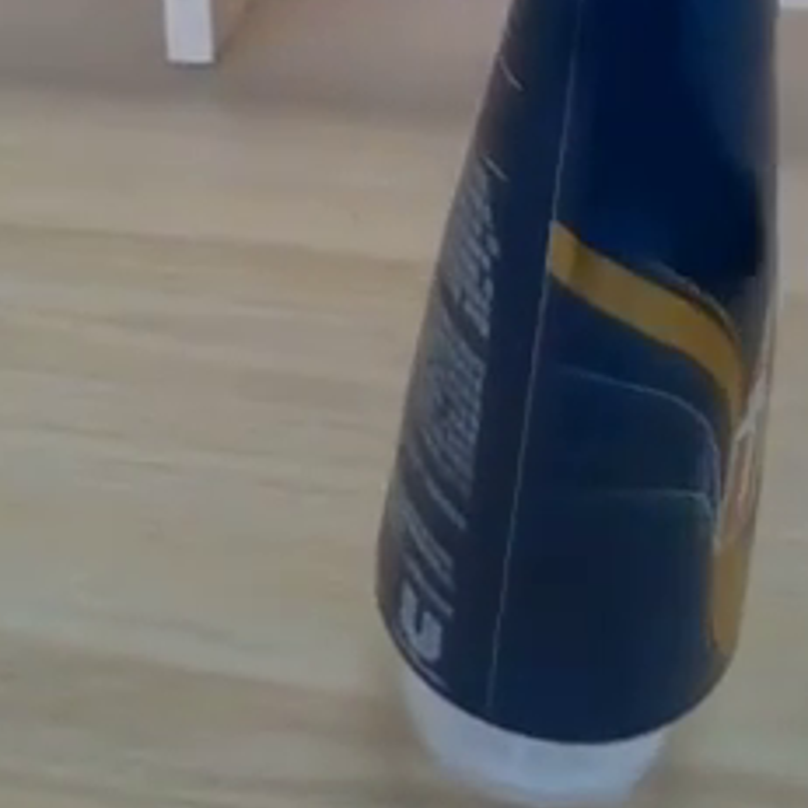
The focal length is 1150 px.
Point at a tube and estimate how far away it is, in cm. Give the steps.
Pixel: (610, 327)
Opposite edges: (454, 205), (773, 247)
Size in the image = √((773 − 454)² + (247 − 205)²) = 322 px
Actual size ≈ 3.4 cm
Depth = focal length × actual size / size in the image = 1150 × 3.4 / 322 = 12.1 cm
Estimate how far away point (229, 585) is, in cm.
22.4
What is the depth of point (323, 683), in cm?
20.6
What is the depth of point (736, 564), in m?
0.152
